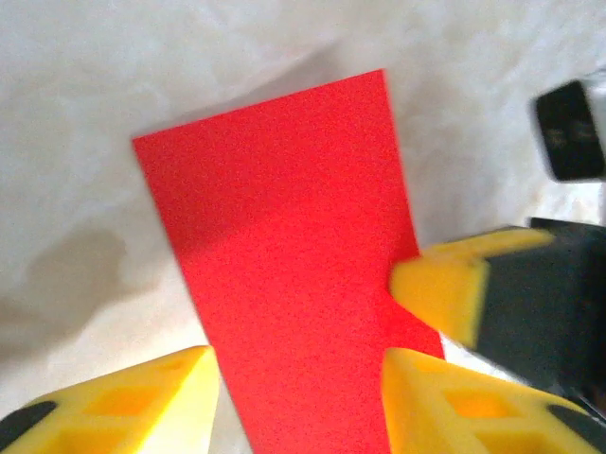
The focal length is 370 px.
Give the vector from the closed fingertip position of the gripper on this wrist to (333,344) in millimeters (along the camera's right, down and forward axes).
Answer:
(15, 15, 65)

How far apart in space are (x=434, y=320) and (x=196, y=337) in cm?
8.9

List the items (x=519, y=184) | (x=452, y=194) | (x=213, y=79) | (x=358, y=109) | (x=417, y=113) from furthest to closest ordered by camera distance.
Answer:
1. (x=519, y=184)
2. (x=452, y=194)
3. (x=417, y=113)
4. (x=358, y=109)
5. (x=213, y=79)

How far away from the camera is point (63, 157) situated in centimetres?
9.9

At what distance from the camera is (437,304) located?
0.142 m

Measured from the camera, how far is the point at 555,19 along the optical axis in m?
0.291

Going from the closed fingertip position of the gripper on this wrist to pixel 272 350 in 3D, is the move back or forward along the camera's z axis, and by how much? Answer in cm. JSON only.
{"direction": "forward", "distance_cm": 5.2}

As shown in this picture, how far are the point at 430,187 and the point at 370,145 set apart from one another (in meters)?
0.072

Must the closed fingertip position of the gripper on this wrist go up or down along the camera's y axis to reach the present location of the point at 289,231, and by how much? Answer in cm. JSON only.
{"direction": "up", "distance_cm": 3.4}

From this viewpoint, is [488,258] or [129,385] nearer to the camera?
[129,385]

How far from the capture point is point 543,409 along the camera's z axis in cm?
6.2

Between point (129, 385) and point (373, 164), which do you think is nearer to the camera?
point (129, 385)

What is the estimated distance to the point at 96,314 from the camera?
0.108m

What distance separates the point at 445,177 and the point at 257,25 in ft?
0.456

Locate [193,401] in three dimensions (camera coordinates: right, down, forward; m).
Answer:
(-0.021, 0.035, 0.075)

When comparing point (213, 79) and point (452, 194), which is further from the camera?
point (452, 194)

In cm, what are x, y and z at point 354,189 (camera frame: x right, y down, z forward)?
(2.4, -1.7, 15.2)

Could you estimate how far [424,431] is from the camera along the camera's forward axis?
66 millimetres

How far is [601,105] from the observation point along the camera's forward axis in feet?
0.463

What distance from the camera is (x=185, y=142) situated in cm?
11.8

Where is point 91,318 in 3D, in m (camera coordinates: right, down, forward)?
(-0.060, 0.026, 0.107)

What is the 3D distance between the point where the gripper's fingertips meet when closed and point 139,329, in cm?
5.5

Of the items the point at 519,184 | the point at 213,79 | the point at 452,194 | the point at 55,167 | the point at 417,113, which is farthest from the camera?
the point at 519,184

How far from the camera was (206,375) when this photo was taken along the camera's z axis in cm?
8.5

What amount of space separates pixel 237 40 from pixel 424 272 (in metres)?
0.110

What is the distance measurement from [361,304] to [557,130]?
118 mm

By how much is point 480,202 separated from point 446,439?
22.0cm
